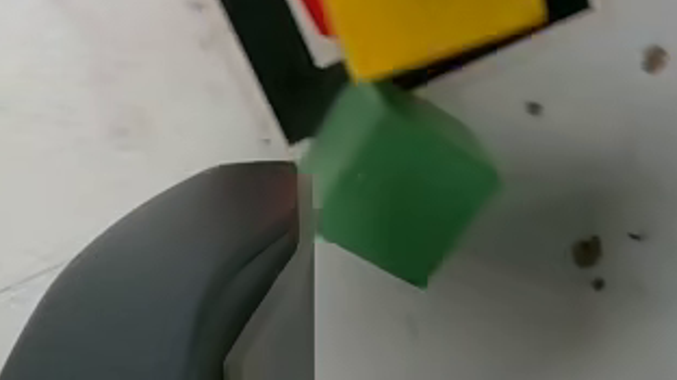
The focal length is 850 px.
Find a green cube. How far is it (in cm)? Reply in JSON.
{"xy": [402, 174], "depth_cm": 22.2}
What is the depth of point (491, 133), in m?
0.26
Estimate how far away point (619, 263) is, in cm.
28.4
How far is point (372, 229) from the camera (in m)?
0.23
